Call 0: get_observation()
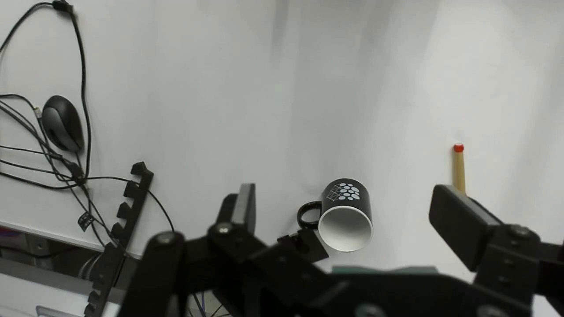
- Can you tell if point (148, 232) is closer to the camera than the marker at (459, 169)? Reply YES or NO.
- NO
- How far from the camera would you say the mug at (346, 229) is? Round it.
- 52 centimetres
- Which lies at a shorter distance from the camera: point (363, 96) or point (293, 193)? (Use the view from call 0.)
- point (363, 96)
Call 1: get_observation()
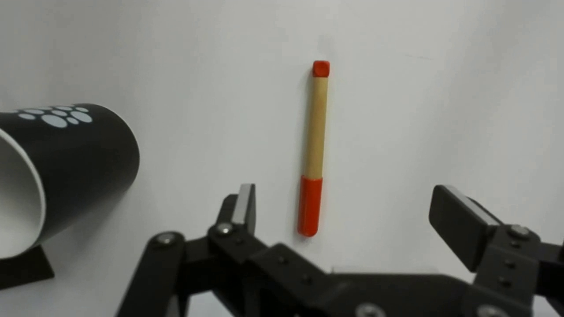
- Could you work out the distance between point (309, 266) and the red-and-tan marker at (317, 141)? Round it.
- 17 centimetres
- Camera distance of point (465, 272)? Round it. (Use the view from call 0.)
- 60 centimetres
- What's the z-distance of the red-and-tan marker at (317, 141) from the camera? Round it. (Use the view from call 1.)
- 25 centimetres
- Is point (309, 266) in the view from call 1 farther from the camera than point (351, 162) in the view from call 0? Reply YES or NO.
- NO
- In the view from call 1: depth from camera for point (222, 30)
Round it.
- 25 centimetres
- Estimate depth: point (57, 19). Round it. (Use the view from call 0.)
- 59 centimetres
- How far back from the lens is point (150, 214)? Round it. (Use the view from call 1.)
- 29 centimetres
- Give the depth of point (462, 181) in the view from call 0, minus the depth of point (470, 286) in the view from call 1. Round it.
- 45 centimetres
